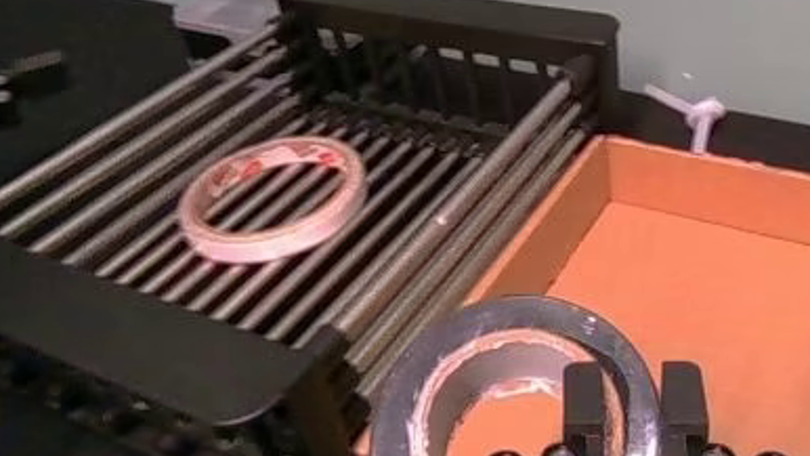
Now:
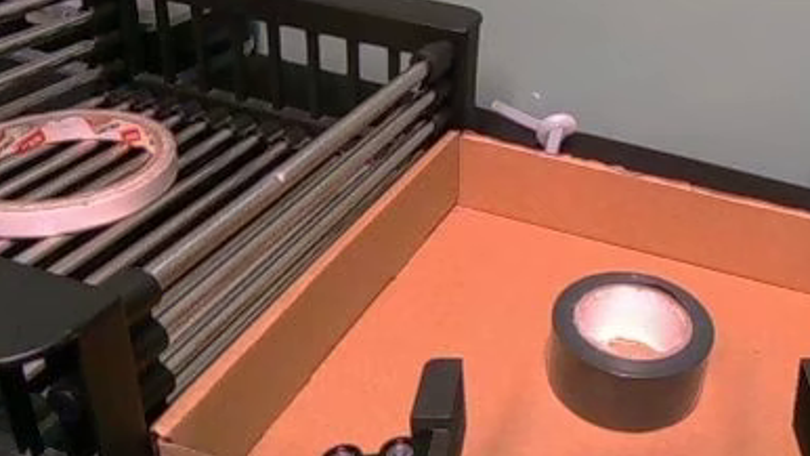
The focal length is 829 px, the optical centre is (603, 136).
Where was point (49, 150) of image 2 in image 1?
[266, 175]
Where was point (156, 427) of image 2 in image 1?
[358, 449]
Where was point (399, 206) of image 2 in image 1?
[554, 219]
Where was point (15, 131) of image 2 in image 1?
[238, 163]
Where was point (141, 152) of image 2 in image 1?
[337, 172]
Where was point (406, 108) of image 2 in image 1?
[555, 123]
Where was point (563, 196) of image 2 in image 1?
[709, 191]
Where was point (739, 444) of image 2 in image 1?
out of view
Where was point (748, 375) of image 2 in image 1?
out of view
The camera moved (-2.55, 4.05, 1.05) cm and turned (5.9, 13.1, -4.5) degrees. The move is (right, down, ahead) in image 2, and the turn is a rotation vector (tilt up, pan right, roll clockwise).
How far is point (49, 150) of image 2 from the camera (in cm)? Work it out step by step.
Match in image 1: (266, 175)
Lens distortion: small
Corrected for the turn = (266, 175) rotated by (-5.9, -13.1, 4.5) degrees = (7, 234)
Disparity in y = 234 - 150 = 84 px
Pixels from centre = 234 - 136 = 98 px
Depth = (focal length * move down - pixels from centre * move ahead) / disparity = (829 * 4.05 - 98 * 1.05) / 84 = (3357.45 - 102.9) / 84 = 3254.55 / 84 = 38.7 cm
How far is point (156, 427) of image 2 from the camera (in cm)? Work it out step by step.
Match in image 1: (358, 449)
Lens distortion: small
Corrected for the turn = (358, 449) rotated by (-5.9, -13.1, 4.5) degrees = (81, 560)
Disparity in y = 560 - 427 = 133 px
Pixels from centre = 560 - 136 = 424 px
Depth = (focal length * move down - pixels from centre * move ahead) / disparity = (829 * 4.05 - 424 * 1.05) / 133 = (3357.45 - 445.2) / 133 = 2912.25 / 133 = 21.9 cm
